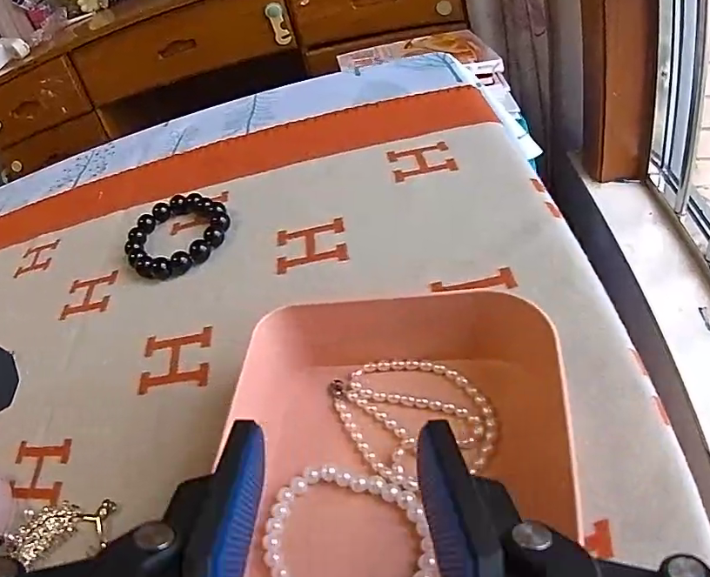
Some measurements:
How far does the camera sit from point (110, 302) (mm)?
The camera is 350mm from point (110, 302).

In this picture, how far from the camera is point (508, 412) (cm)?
Its depth is about 22.1cm.

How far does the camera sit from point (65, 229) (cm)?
44.5cm.

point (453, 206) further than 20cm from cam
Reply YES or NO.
YES

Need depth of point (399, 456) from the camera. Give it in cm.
Close to 21.6cm.

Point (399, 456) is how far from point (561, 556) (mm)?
roughly 150mm

